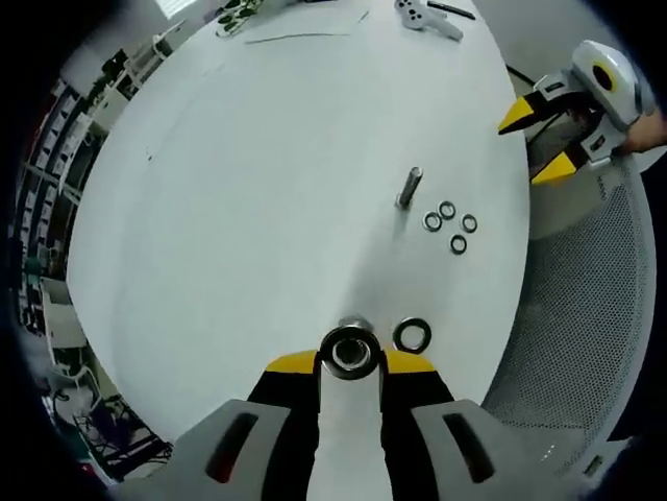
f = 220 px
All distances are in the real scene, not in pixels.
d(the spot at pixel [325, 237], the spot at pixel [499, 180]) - 21 cm
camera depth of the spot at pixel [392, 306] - 19 cm
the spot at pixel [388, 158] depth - 21 cm
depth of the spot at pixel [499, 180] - 20 cm
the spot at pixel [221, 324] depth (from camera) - 20 cm
